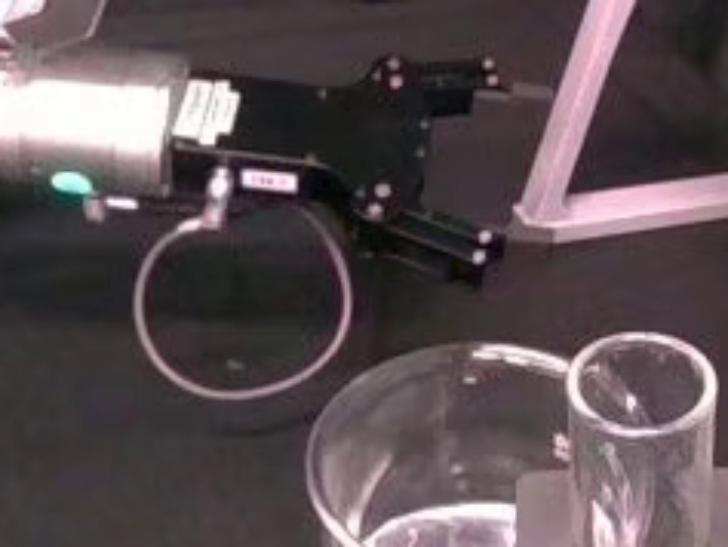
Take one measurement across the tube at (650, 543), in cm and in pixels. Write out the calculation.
Real span ≈ 1.5 cm
Opposite edges: (575, 543), (708, 543)
Apparent span = 708 − 575 = 133 px
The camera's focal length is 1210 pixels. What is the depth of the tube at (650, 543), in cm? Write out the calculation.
Depth = focal length × real span ÷ apparent span = 1210 × 1.5 ÷ 133 = 13.6 cm
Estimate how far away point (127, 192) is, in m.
0.473
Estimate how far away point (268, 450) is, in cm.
48.7
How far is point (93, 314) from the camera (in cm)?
55.7
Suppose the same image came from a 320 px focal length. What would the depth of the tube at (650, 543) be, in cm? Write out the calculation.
Depth = focal length × real span ÷ apparent span = 320 × 1.5 ÷ 133 = 3.6 cm
